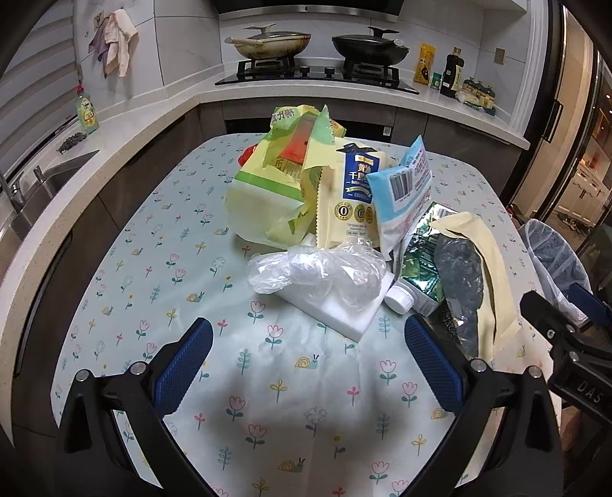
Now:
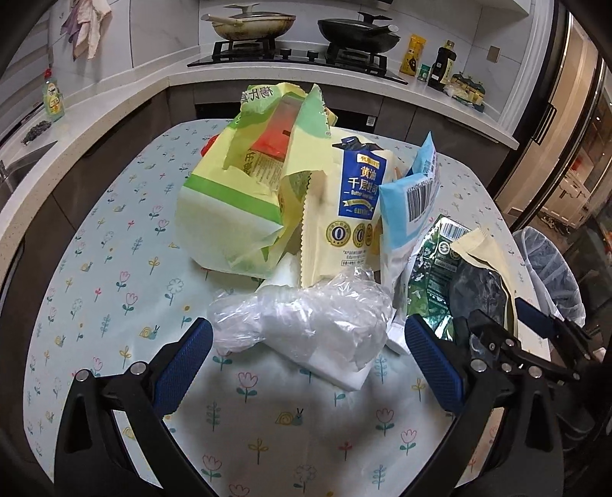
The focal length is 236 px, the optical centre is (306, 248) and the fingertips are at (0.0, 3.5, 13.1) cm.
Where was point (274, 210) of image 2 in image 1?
[297, 192]
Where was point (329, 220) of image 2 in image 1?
[336, 201]
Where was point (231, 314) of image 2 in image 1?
[267, 263]
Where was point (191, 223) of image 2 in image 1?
[238, 206]
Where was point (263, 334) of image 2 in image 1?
[290, 277]
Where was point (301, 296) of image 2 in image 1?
[318, 251]
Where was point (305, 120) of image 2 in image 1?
[317, 133]
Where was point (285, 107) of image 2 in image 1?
[305, 123]
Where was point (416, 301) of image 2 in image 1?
[410, 266]
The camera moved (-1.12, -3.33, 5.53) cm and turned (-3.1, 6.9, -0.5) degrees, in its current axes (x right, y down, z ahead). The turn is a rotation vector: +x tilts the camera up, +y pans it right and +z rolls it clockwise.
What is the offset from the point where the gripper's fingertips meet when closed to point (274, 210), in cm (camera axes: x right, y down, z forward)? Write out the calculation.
Same point in image 1: (297, 192)
Lens distortion: small
Corrected for the turn = (297, 192) rotated by (3.1, -6.9, 0.5) degrees = (268, 177)
Shift in y = 177 - 210 = -33 px
Pixels from centre = 177 - 248 = -71 px
Depth = (focal length * move down - pixels from centre * move ahead) / shift = (236 * (-3.33) - (-71) * 5.53) / (-33) = (-785.88 - (-392.63)) / (-33) = -393.25 / (-33) = 11.9 cm
Right of the camera = (x - centre x) * depth / focal length = (274 - 306) * 11.9 / 236 = -1.6 cm
Down from the camera = (y - centre y) * depth / focal length = (210 - 248) * 11.9 / 236 = -1.9 cm
Offset = (right, down, depth) - fingertips = (-1.6, -1.9, 11.9) - (0.0, 3.5, 13.1) = (-1.6, -5.4, -1.2) cm
Is that point where the fingertips would close? no
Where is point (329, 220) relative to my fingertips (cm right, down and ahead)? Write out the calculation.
Same point in image 1: (336, 201)
Lens distortion: small
Corrected for the turn = (336, 201) rotated by (3.1, -6.9, 0.5) degrees = (308, 188)
Shift in y = 188 - 220 = -32 px
Pixels from centre = 188 - 248 = -60 px
Depth = (focal length * move down - pixels from centre * move ahead) / shift = (236 * (-3.33) - (-60) * 5.53) / (-32) = (-785.88 - (-331.8)) / (-32) = -454.08 / (-32) = 14.2 cm
Right of the camera = (x - centre x) * depth / focal length = (329 - 306) * 14.2 / 236 = 1.4 cm
Down from the camera = (y - centre y) * depth / focal length = (220 - 248) * 14.2 / 236 = -1.7 cm
Offset = (right, down, depth) - fingertips = (1.4, -1.7, 14.2) - (0.0, 3.5, 13.1) = (1.4, -5.2, 1.1) cm
Is that point where the fingertips would close? no
